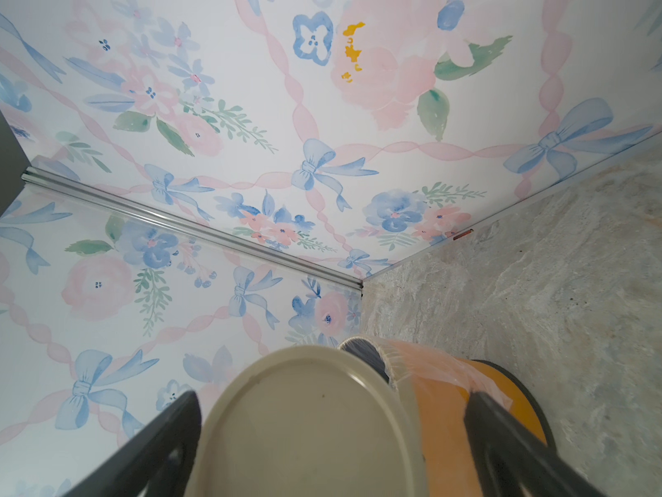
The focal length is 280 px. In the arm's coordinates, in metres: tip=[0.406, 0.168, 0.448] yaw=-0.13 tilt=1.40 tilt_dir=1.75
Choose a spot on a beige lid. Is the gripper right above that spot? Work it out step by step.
Beige lid: at (308, 430)
Going straight down, the gripper lands at: (345, 408)
Error right in the image ≈ -0.012 m
Error up in the image ≈ -0.005 m
Image right, in the arm's axes = (cos(yaw), sin(yaw)) = (cos(-0.13), sin(-0.13)) = (0.992, -0.130)
Image up, in the arm's axes = (-sin(yaw), cos(yaw)) = (0.130, 0.992)
Move = error right × image right + error up × image up = -0.012 × (0.992, -0.130) + (-0.005) × (0.130, 0.992) = (-0.013, -0.003) m
Goal = tip + move = (0.406, 0.168) + (-0.013, -0.003) = (0.393, 0.165) m
Length of the move = √((-0.013)² + (-0.003)²) = 0.013 m
Lined up (within 0.02 m)? 0.013 < 0.02, so yes
